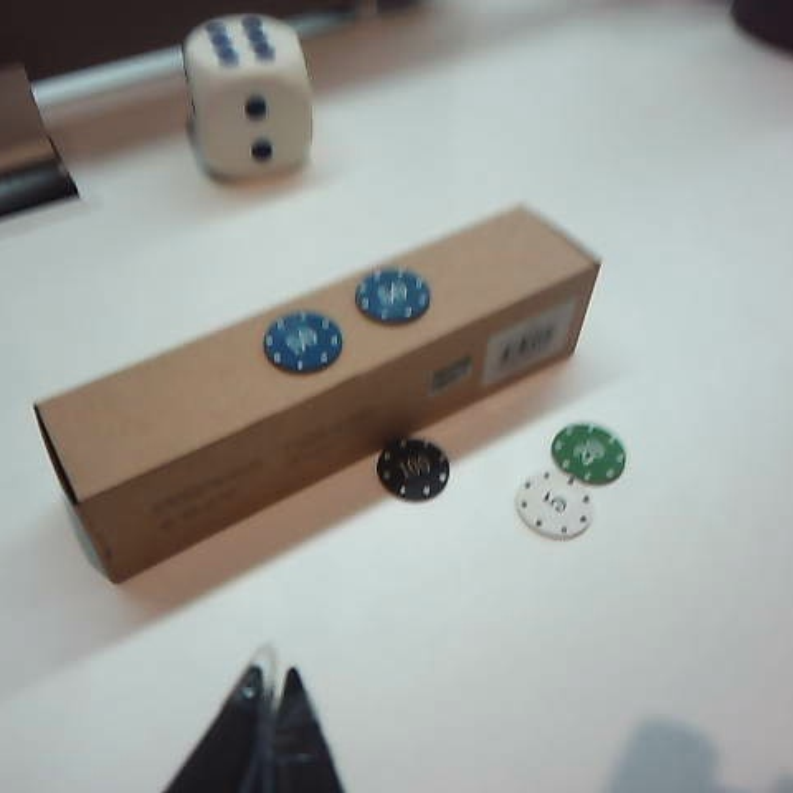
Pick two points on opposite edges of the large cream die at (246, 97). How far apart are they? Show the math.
True size: about 8.5 cm
Endpoints: (189, 102), (311, 92)
Size in the image = sqrt((311 - 189)^2 + (102 - 92)^2) = 122 px
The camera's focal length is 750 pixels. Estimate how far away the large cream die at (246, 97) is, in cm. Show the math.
Distance = focal length * true size / size in the image = 750 * 8.5 / 122 = 52.3 cm
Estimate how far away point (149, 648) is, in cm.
34.1
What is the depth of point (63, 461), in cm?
32.5
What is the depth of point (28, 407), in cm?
43.0
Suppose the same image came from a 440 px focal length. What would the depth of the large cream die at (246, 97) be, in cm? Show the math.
Distance = focal length * true size / size in the image = 440 * 8.5 / 122 = 30.7 cm
